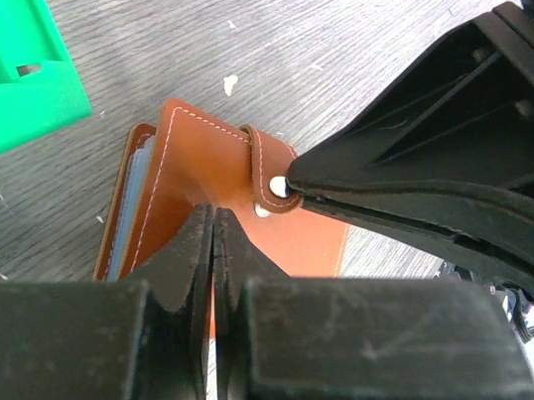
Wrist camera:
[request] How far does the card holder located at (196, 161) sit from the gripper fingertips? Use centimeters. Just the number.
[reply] 2.0
